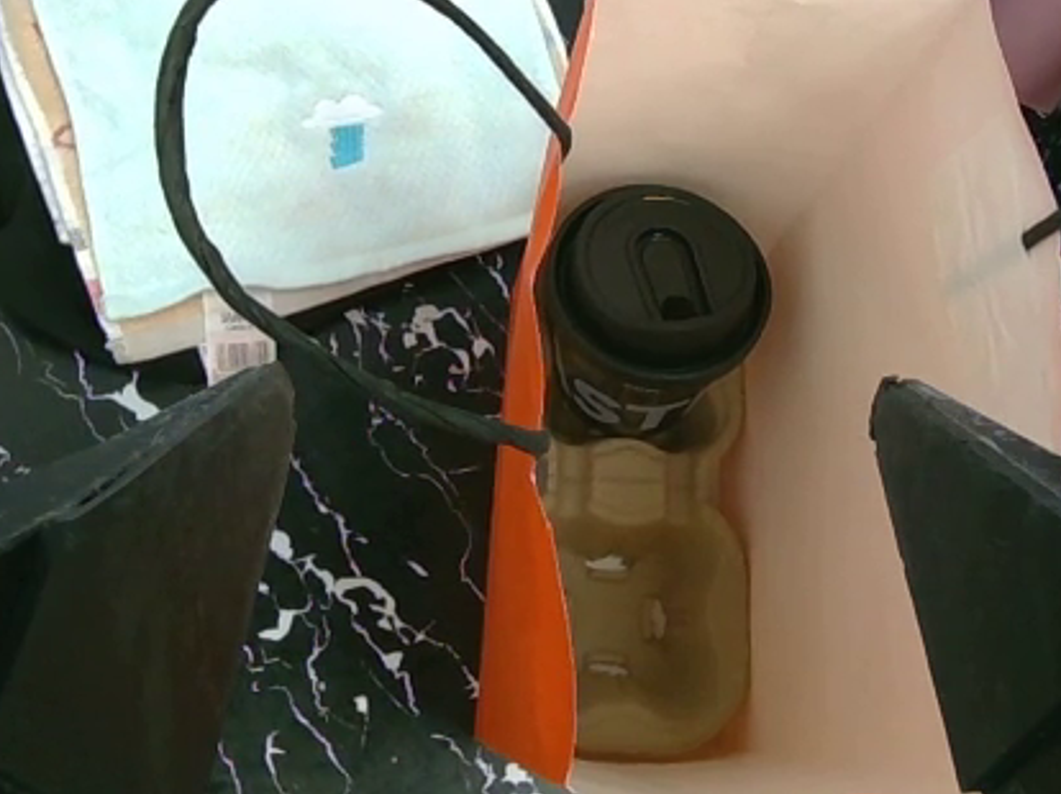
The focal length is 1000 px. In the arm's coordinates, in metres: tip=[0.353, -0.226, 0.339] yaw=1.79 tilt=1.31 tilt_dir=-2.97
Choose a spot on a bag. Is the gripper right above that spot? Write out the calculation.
Bag: pixel (816, 88)
Spot straight below the gripper: (454, 626)
Offset right in the image: about 0.096 m
Offset up in the image: about 0.155 m
Image right, in the arm's axes = (cos(yaw), sin(yaw)) = (cos(1.79), sin(1.79)) = (-0.217, 0.976)
Image up, in the arm's axes = (-sin(yaw), cos(yaw)) = (-0.976, -0.217)
Move = offset right * image right + offset up * image up = 0.096 * (-0.217, 0.976) + 0.155 * (-0.976, -0.217) = (-0.172, 0.060) m
Goal = tip + move = (0.353, -0.226) + (-0.172, 0.060) = (0.181, -0.166) m
Length of the move = sqrt((-0.172)^2 + 0.060^2) = 0.182 m
Lined up (within 0.02 m)? 0.182 >= 0.02, so no
